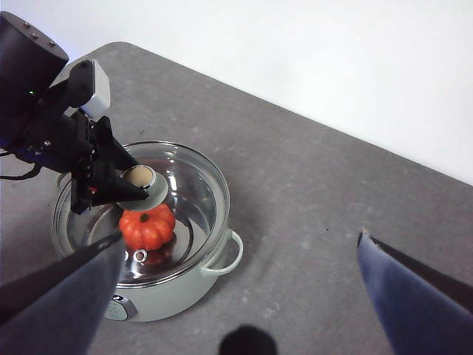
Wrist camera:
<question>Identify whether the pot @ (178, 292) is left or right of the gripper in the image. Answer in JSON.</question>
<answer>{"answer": "left"}</answer>
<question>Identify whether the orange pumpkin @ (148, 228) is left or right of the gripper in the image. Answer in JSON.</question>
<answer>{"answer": "left"}</answer>
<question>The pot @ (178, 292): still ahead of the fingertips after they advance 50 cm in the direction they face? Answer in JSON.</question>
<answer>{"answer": false}</answer>
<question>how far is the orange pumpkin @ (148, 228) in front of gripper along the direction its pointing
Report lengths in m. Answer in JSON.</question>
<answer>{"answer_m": 0.305}</answer>
